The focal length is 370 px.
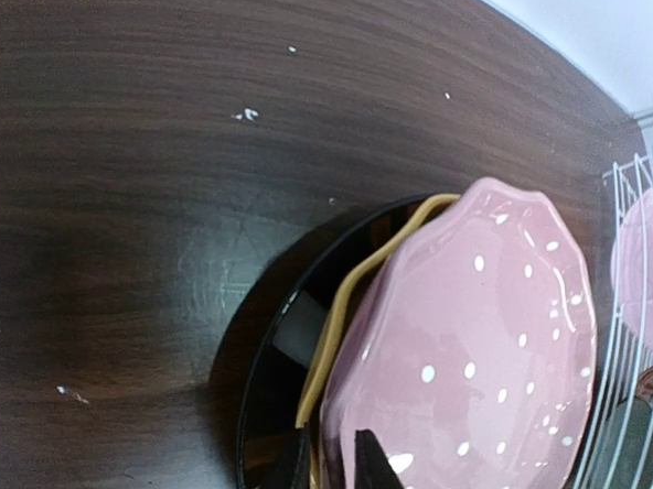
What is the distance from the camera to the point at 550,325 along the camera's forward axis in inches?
6.79

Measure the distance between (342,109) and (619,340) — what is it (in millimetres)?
398

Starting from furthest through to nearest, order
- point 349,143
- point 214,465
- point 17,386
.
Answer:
point 349,143
point 214,465
point 17,386

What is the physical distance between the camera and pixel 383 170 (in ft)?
0.628

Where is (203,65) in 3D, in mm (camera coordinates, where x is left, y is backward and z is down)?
(57, -153, -83)

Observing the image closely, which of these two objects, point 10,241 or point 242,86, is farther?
point 242,86

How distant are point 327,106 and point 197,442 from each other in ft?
0.551

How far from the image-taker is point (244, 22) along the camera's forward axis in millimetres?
165

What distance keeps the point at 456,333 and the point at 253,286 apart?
0.084 metres

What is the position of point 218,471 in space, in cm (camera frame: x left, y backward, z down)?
(4.6, -13.3, 9.6)

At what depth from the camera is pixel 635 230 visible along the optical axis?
288 millimetres

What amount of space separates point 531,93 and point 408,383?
0.298m

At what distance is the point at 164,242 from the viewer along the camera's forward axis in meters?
0.137

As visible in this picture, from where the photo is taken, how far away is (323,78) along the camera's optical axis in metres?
0.182

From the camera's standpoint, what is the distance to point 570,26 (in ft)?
1.110

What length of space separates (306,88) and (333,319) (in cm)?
11.9

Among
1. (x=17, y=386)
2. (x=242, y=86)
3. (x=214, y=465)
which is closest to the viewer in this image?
(x=17, y=386)

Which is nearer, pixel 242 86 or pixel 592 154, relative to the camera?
pixel 242 86

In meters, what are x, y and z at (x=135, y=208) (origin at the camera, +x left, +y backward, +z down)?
(0.076, -0.133, -0.014)

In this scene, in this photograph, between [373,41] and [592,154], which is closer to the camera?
[373,41]

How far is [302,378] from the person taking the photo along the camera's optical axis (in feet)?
0.424

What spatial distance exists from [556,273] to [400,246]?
127 millimetres

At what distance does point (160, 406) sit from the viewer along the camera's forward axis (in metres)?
0.127
